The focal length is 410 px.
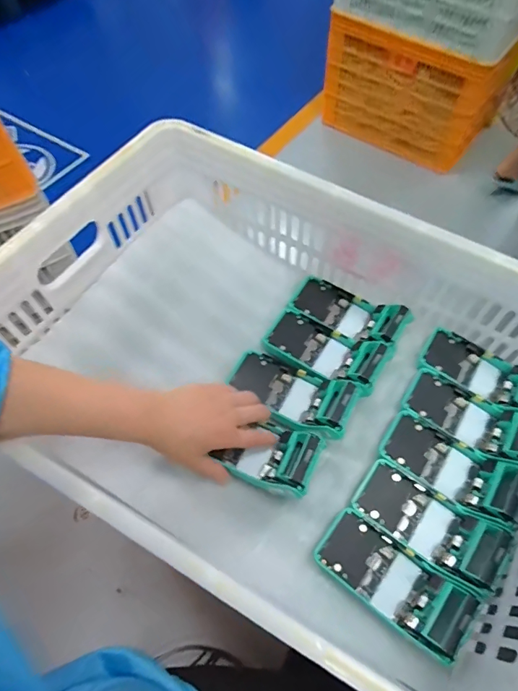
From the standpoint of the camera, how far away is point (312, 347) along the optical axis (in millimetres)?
603

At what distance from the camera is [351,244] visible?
56.4 cm

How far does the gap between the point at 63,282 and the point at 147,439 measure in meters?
0.27

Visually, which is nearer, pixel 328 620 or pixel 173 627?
pixel 328 620

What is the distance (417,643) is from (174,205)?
0.68m

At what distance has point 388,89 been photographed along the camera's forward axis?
6.388ft

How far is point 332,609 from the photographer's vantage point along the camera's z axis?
0.41 meters

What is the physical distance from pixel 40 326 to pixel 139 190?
236 millimetres

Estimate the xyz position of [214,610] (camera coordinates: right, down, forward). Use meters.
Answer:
(-0.116, 0.701, 1.003)

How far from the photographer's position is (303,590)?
1.402 feet

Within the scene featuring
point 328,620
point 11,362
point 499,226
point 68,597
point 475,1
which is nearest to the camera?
point 11,362

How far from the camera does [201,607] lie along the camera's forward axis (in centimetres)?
100.7

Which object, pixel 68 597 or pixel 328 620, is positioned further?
pixel 68 597

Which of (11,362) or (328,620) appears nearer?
(11,362)

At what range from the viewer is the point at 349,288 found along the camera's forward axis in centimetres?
63.1

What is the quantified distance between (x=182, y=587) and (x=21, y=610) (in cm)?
37.0

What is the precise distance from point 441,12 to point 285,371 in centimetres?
180.3

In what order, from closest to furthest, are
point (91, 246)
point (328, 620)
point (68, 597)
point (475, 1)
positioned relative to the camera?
point (328, 620) → point (91, 246) → point (68, 597) → point (475, 1)

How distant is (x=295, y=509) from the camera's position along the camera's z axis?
0.47m

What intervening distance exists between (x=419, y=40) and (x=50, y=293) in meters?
1.89

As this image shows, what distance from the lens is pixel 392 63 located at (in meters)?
1.85

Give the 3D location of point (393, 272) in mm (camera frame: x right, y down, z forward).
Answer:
(186, -95, 567)

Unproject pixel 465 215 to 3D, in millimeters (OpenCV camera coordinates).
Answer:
(988, -601, 1978)
